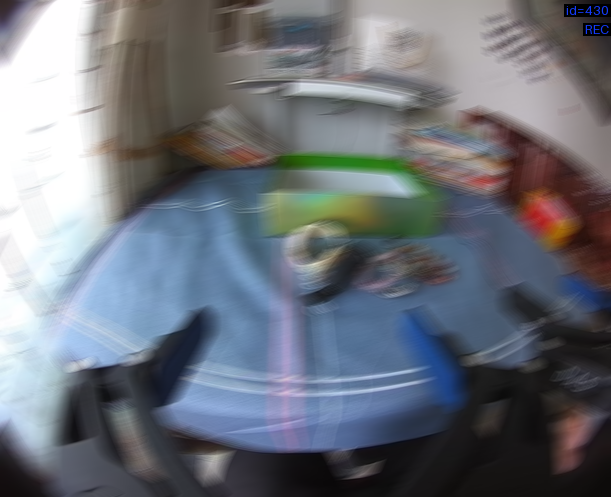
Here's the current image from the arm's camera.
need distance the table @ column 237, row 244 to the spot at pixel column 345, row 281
0.163 m.
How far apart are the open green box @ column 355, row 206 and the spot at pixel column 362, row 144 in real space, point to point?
0.486 m.
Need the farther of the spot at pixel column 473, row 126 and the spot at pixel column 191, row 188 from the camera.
The spot at pixel column 473, row 126.
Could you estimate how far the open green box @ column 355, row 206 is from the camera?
0.329 m.
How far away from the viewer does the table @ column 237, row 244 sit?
0.331 m.
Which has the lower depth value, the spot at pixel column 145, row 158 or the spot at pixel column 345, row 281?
The spot at pixel column 345, row 281.
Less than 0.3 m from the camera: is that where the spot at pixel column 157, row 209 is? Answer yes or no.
No.
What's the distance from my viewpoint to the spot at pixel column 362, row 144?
0.716 m.
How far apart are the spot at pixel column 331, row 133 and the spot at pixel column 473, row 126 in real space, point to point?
0.550 m.
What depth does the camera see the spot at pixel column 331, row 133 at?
0.697 m.
